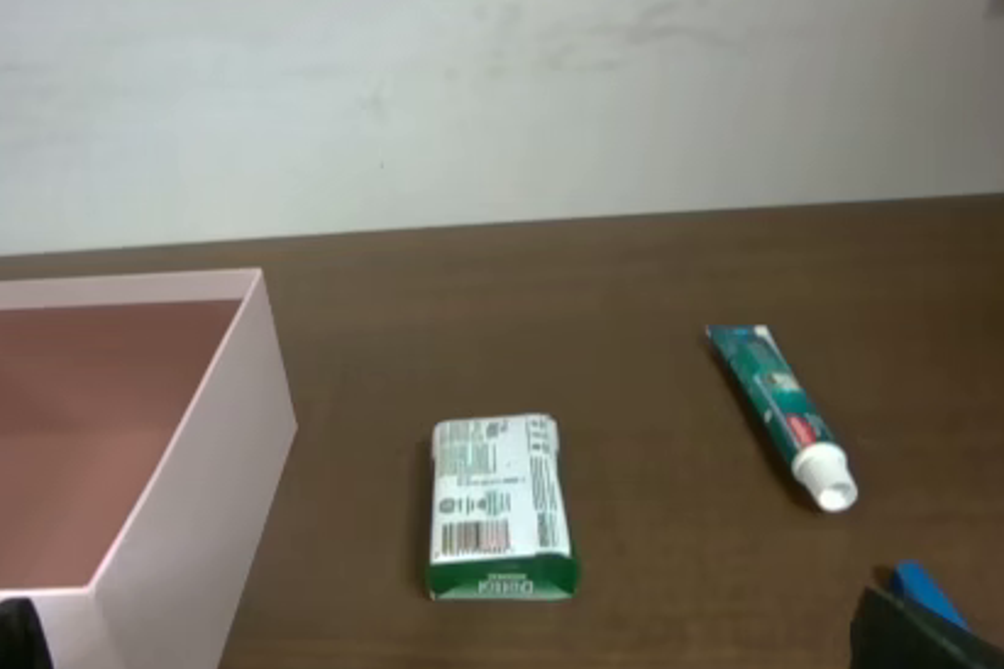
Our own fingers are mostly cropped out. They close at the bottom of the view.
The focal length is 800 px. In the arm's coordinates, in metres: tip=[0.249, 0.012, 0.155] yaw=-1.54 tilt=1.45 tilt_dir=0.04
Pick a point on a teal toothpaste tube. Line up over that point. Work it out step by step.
Teal toothpaste tube: pixel (746, 345)
Where the gripper would land: below the image
Gap right in the image ≈ 0.152 m
Gap up in the image ≈ 0.293 m
Image right, in the arm's axes = (cos(yaw), sin(yaw)) = (cos(-1.54), sin(-1.54)) = (0.031, -1.000)
Image up, in the arm's axes = (-sin(yaw), cos(yaw)) = (1.000, 0.031)
Move = gap right × image right + gap up × image up = 0.152 × (0.031, -1.000) + 0.293 × (1.000, 0.031) = (0.298, -0.143) m
New position = tip + move = (0.249, 0.012) + (0.298, -0.143) = (0.547, -0.131) m
Length of the move = √(0.298² + (-0.143)²) = 0.331 m
Lined up already (within 0.02 m)? 0.331 ≥ 0.02, so no
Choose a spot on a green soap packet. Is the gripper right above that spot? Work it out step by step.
Green soap packet: pixel (502, 557)
Where the gripper would land: below the image
Gap right in the image ≈ 0.014 m
Gap up in the image ≈ 0.146 m
Image right, in the arm's axes = (cos(yaw), sin(yaw)) = (cos(-1.54), sin(-1.54)) = (0.031, -1.000)
Image up, in the arm's axes = (-sin(yaw), cos(yaw)) = (1.000, 0.031)
Move = gap right × image right + gap up × image up = 0.014 × (0.031, -1.000) + 0.146 × (1.000, 0.031) = (0.146, -0.009) m
New position = tip + move = (0.249, 0.012) + (0.146, -0.009) = (0.395, 0.003) m
Length of the move = √(0.146² + (-0.009)²) = 0.146 m
Lined up (within 0.02 m)? 0.146 ≥ 0.02, so no
